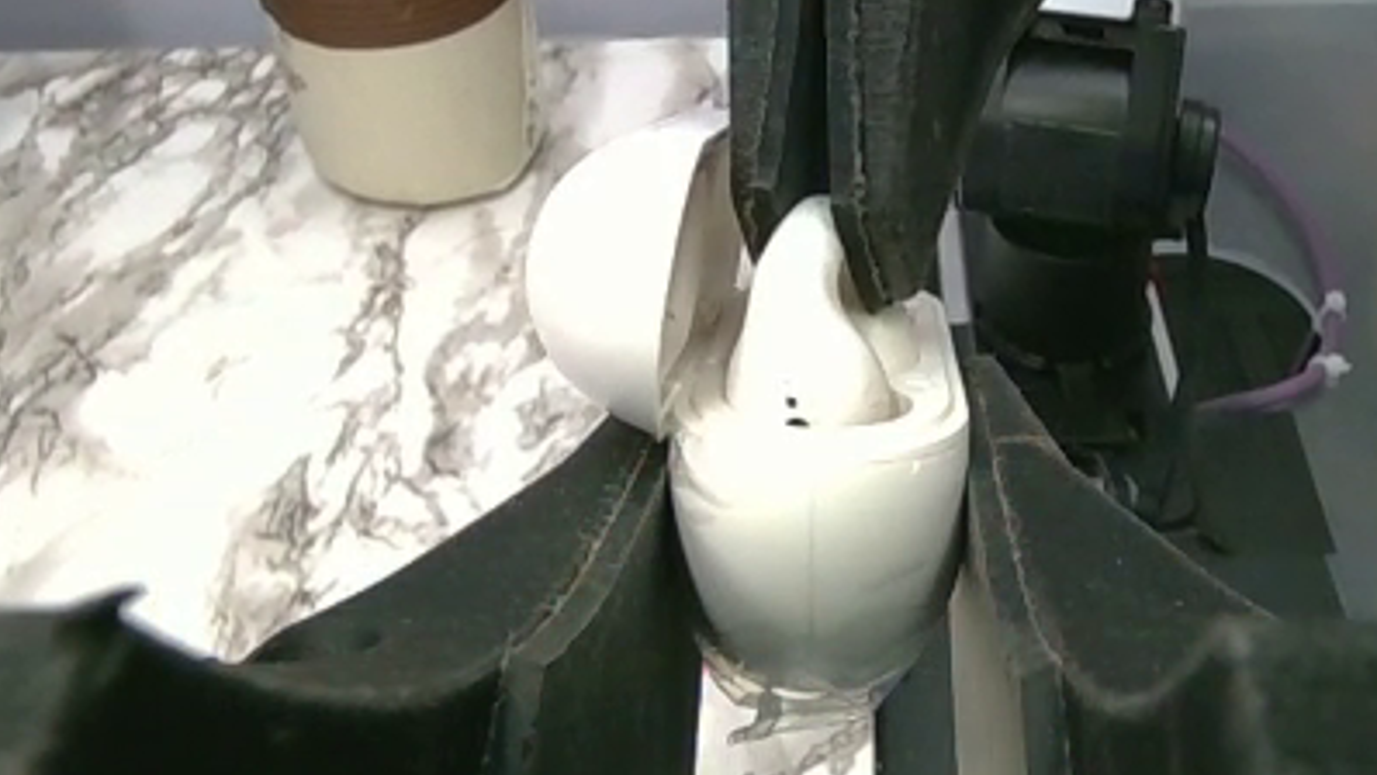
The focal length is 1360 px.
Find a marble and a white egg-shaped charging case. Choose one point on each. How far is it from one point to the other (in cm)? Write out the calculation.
Marble: pixel (216, 385), depth ≈ 52.3 cm
White egg-shaped charging case: pixel (807, 409), depth ≈ 10.8 cm
Gap in the image plane ≈ 26.0 cm
Depth gap = 52.3 - 10.8 = 41.5 cm
Total distance = sqrt(gap in the image plane^2 + depth gap^2) = sqrt(26.0^2 + 41.5^2) = 49.0 cm
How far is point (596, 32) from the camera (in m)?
0.78
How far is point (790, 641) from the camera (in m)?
0.11
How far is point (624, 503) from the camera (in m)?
0.10
